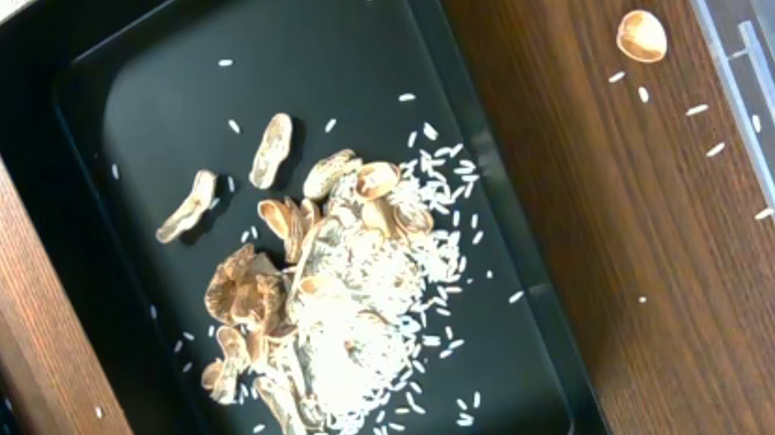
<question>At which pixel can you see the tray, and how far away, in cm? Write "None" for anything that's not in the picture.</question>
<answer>146,83, 27.3 cm</answer>
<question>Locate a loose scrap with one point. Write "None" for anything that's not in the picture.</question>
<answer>639,38</answer>
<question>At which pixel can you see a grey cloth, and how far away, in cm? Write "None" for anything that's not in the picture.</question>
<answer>None</answer>
